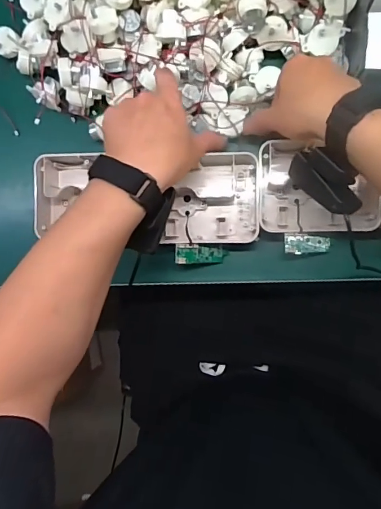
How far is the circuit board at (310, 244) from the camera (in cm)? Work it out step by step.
Edge pixels: (284, 244), (330, 244)
Physical size ≈ 5.1 cm
Size in the image = 330 − 284 = 46 px
Focal length ≈ 410 px
Depth = focal length × physical size / size in the image = 410 × 5.1 / 46 = 45.5 cm
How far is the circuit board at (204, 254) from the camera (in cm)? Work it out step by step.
Edge pixels: (175, 254), (227, 254)
Physical size ≈ 5.9 cm
Size in the image = 227 − 175 = 52 px
Depth = focal length × physical size / size in the image = 410 × 5.9 / 52 = 46.5 cm
